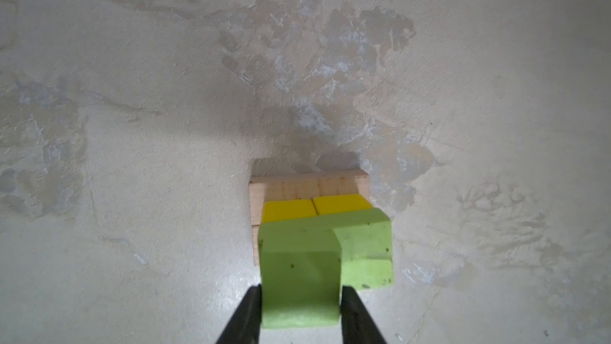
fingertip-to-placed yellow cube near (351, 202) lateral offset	right 1.2in
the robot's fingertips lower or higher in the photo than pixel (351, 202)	lower
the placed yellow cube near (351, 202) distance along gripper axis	1.9in
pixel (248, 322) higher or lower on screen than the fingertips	lower
